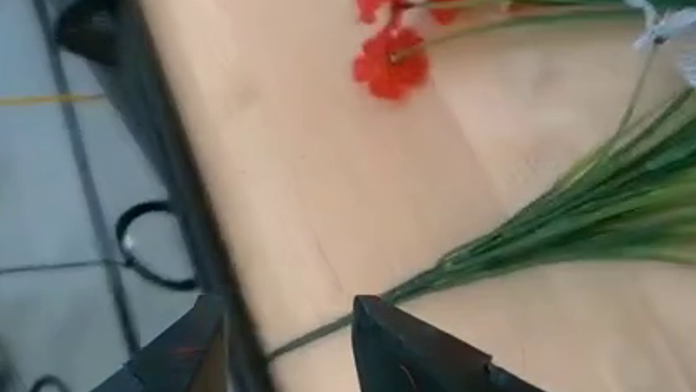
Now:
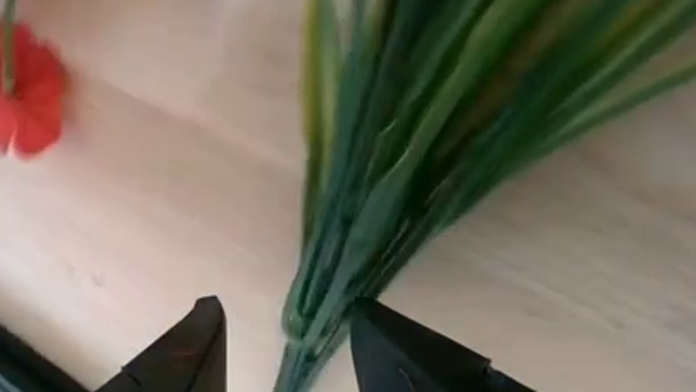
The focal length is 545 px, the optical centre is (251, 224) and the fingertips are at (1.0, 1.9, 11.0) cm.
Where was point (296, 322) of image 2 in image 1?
[463, 256]
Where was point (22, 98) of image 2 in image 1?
[395, 69]
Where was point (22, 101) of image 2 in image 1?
[393, 70]
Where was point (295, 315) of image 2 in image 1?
[465, 252]
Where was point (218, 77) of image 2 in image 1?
[507, 139]
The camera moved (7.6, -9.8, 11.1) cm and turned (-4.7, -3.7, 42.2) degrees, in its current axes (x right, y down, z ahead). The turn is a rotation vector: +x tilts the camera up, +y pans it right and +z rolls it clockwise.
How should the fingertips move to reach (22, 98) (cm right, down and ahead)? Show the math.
Same point in image 1: (395, 69)
Lens distortion: small
Corrected for the turn = (395, 69) rotated by (4.7, 3.7, -42.2) degrees = (270, -51)
Parallax in x = 270 - 22 = 248 px
Pixels from centre = 270 - 251 = 19 px
Depth = (focal length * move right - pixels from centre * move ahead) / parallax = (545 * 7.6 - 19 * 11.1) / 248 = (4142 - 210.9) / 248 = 3931.1 / 248 = 15.9 cm
Right of the camera = (x - centre x) * depth / focal length = (22 - 251) * 15.9 / 545 = -6.7 cm
Down from the camera = (y - centre y) * depth / focal length = (98 - 224) * 15.9 / 545 = -3.7 cm
Offset = (right, down, depth) - fingertips = (-6.7, -3.7, 15.9) - (1.0, 1.9, 11.0) = (-7.7, -5.6, 4.9) cm
Between the fingers? no
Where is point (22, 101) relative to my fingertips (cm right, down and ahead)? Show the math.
Same point in image 1: (393, 70)
Lens distortion: small
Corrected for the turn = (393, 70) rotated by (4.7, 3.7, -42.2) degrees = (269, -49)
Parallax in x = 269 - 22 = 247 px
Pixels from centre = 269 - 251 = 18 px
Depth = (focal length * move right - pixels from centre * move ahead) / parallax = (545 * 7.6 - 18 * 11.1) / 247 = (4142 - 199.8) / 247 = 3942.2 / 247 = 16.0 cm
Right of the camera = (x - centre x) * depth / focal length = (22 - 251) * 16.0 / 545 = -6.7 cm
Down from the camera = (y - centre y) * depth / focal length = (101 - 224) * 16.0 / 545 = -3.6 cm
Offset = (right, down, depth) - fingertips = (-6.7, -3.6, 16.0) - (1.0, 1.9, 11.0) = (-7.7, -5.5, 5.0) cm
Between the fingers? no
